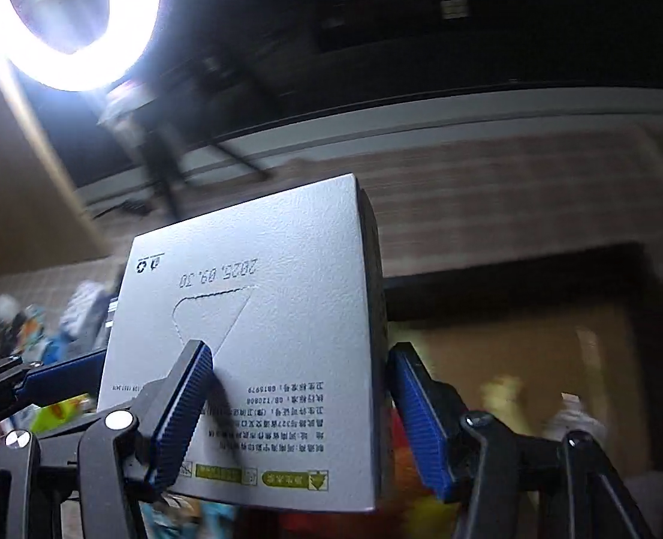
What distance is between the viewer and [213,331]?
12.4cm

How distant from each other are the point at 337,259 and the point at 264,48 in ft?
1.24

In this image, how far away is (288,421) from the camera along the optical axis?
101 millimetres

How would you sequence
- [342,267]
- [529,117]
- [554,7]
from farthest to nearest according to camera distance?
[529,117] → [554,7] → [342,267]

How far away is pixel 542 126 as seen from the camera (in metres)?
0.38

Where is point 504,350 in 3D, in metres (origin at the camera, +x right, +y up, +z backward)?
(0.136, -0.064, -0.263)

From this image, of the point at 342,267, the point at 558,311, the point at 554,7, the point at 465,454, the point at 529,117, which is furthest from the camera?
the point at 529,117

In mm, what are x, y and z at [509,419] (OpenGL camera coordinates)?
(131, -110, -233)

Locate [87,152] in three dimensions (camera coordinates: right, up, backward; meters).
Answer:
(-0.406, 0.194, -0.498)

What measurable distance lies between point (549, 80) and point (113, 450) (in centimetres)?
54.0

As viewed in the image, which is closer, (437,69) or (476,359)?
(476,359)

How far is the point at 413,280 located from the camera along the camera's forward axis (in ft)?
0.89

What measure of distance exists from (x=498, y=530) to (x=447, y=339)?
246mm

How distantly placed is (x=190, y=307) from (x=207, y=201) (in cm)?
36.5

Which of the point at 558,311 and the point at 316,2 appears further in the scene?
the point at 316,2

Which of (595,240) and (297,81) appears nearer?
(595,240)

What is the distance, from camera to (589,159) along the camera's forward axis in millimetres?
336

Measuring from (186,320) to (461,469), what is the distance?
10.7cm

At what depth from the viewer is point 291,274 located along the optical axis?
0.409ft

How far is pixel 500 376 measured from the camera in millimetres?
253

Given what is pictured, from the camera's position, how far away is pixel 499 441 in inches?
2.68

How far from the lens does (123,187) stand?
53.3 centimetres

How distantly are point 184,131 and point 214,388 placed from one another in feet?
1.56
